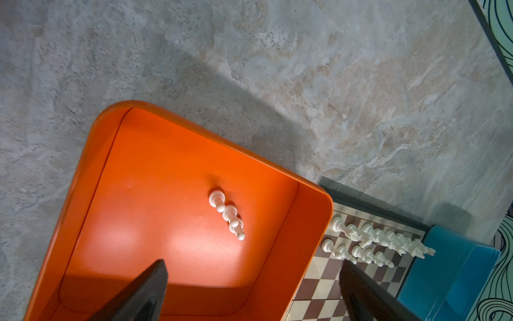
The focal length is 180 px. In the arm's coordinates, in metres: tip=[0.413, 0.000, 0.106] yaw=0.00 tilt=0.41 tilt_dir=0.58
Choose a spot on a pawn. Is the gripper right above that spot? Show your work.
Pawn: at (216, 197)
Spot straight below the gripper: (220, 201)
Offset right in the image: about -0.002 m
Offset up in the image: about 0.002 m
Image right, in the arm's axes = (cos(yaw), sin(yaw)) = (cos(0.00), sin(0.00)) = (1.000, 0.000)
Image up, in the arm's axes = (-sin(yaw), cos(yaw)) = (0.000, 1.000)
Move = offset right * image right + offset up * image up = -0.002 * (1.000, 0.000) + 0.002 * (0.000, 1.000) = (-0.002, 0.002) m
New position = tip + move = (0.413, 0.000) + (-0.002, 0.002) = (0.411, 0.002) m
Distance to move = sqrt((-0.002)^2 + 0.002^2) = 0.003 m
Lined up (within 0.02 m)? 0.003 < 0.02, so yes
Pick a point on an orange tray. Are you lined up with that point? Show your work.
Orange tray: at (138, 214)
Spot straight below the gripper: (220, 201)
Offset right in the image: about -0.070 m
Offset up in the image: about -0.005 m
Image right, in the arm's axes = (cos(yaw), sin(yaw)) = (cos(0.00), sin(0.00)) = (1.000, 0.000)
Image up, in the arm's axes = (-sin(yaw), cos(yaw)) = (0.000, 1.000)
Move = offset right * image right + offset up * image up = -0.070 * (1.000, 0.000) + (-0.005) * (0.000, 1.000) = (-0.070, -0.005) m
New position = tip + move = (0.413, 0.000) + (-0.070, -0.005) = (0.343, -0.005) m
Distance to move = sqrt((-0.070)^2 + (-0.005)^2) = 0.070 m
Lined up (within 0.02 m)? 0.070 >= 0.02, so no
